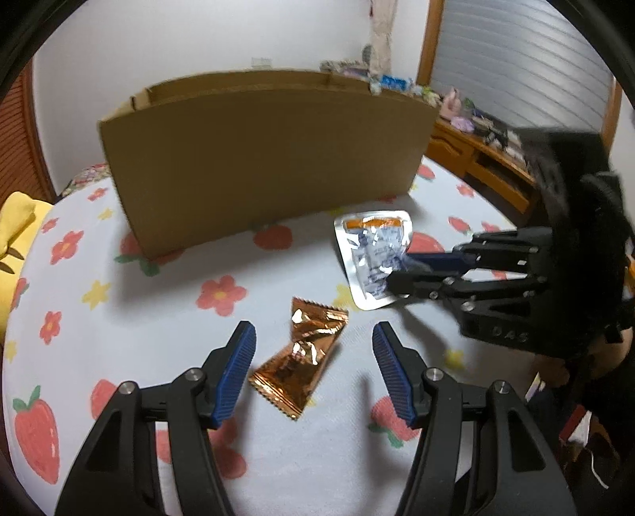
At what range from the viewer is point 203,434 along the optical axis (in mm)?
50

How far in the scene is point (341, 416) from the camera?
0.386ft

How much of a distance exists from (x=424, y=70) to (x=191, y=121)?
2.071 meters

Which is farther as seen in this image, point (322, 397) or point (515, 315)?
point (322, 397)

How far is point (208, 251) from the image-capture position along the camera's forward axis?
18.7 cm

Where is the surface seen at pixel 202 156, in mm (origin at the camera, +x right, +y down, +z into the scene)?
(-74, -70, 138)

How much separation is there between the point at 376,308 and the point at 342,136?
5.44 inches

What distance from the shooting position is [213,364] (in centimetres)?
8.1

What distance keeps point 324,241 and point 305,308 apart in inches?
3.25

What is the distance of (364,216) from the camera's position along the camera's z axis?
198 mm

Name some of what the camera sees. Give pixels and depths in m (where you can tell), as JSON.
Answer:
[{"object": "white sheet", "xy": [118, 317], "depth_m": 0.133}, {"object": "orange band", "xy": [374, 224]}, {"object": "crinkled orange foil wrapper", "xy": [301, 357], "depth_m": 0.127}, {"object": "tall cardboard box", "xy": [270, 158], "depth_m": 0.165}, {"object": "yellow cushion", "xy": [15, 230]}]

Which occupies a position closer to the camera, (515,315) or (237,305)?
(515,315)

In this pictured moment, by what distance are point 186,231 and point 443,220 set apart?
10.88 inches

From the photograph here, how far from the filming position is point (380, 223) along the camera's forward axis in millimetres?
195

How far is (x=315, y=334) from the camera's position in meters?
0.134

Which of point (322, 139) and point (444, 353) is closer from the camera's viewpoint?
point (444, 353)

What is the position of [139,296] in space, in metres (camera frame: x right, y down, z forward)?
(-0.134, 0.025, 0.149)

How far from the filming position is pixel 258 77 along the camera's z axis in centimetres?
28.7
